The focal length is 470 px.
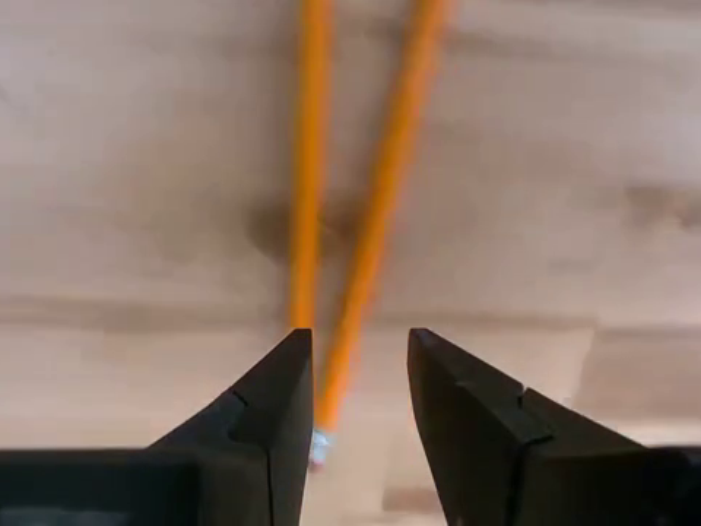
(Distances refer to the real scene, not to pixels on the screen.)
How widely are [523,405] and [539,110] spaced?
9.3cm

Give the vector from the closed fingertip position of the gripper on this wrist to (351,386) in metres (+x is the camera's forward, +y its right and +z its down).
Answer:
(0.047, -0.004, 0.022)

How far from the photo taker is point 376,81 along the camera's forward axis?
0.12 meters

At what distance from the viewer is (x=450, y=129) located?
131 mm

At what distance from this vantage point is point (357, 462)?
0.555 feet

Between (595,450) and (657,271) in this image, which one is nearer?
(595,450)

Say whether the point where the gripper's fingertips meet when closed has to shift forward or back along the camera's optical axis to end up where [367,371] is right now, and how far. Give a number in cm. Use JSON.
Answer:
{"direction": "forward", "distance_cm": 4.6}

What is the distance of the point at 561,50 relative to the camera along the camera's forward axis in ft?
0.42

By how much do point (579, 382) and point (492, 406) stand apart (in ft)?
0.39

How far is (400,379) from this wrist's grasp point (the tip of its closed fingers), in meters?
0.05

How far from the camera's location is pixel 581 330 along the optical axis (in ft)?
0.53

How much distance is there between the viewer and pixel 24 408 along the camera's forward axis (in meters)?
0.14

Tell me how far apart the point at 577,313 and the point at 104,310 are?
0.15 meters

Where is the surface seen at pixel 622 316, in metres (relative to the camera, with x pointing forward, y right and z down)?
(0.162, 0.090, 0.018)

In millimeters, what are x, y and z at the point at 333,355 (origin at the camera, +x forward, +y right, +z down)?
(149, -6, 29)

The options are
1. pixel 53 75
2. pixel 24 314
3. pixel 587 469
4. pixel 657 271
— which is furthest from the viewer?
pixel 657 271

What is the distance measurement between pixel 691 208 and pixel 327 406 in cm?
13.0

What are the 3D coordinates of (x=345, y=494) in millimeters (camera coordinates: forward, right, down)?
(174, -2, 85)

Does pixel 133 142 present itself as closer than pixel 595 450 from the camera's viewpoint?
No

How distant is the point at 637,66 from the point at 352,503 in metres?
0.17

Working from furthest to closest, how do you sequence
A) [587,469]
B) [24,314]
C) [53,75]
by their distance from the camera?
1. [24,314]
2. [53,75]
3. [587,469]

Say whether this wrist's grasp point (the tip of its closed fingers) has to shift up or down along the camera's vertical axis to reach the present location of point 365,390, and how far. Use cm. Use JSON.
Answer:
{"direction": "down", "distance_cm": 2.4}

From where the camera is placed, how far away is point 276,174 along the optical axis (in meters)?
0.13

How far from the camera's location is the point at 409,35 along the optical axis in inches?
4.74

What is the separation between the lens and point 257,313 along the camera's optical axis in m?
0.14

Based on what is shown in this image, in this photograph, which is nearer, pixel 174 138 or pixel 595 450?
pixel 595 450

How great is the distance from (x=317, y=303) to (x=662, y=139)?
111 mm
